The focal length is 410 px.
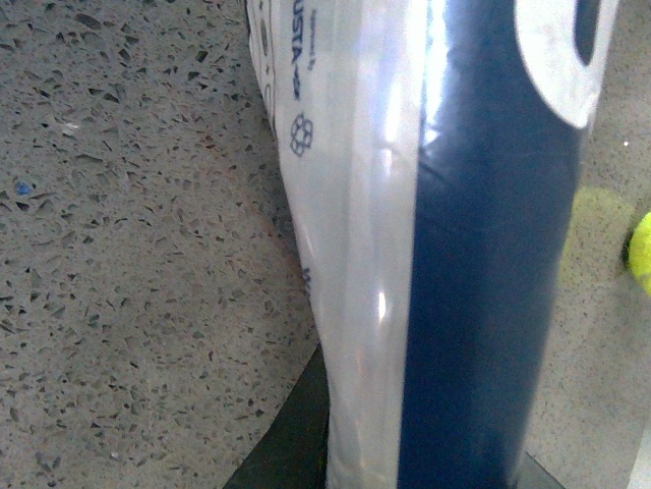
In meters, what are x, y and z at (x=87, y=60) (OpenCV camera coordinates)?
(-0.055, -0.044, 0.093)

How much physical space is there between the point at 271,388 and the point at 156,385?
0.036 m

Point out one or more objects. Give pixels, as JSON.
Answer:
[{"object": "can", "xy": [448, 234]}]

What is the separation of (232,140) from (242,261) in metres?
0.035

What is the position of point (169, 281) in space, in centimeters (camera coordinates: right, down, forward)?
(-4.2, 0.9, 10.9)

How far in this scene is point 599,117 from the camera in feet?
0.721

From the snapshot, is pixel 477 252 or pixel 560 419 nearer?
pixel 477 252

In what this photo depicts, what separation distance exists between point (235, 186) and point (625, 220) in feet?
0.830

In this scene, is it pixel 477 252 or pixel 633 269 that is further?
pixel 633 269

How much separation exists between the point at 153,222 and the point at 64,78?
0.123 feet

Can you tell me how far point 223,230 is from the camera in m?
0.115

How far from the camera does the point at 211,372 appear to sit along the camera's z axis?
12.0 cm

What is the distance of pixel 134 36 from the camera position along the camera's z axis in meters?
0.097

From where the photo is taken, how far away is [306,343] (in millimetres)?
136

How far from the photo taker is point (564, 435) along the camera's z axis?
0.245 meters

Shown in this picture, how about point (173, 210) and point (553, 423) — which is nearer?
point (173, 210)

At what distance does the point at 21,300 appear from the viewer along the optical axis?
9.3cm

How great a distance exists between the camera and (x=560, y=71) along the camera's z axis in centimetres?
5.1
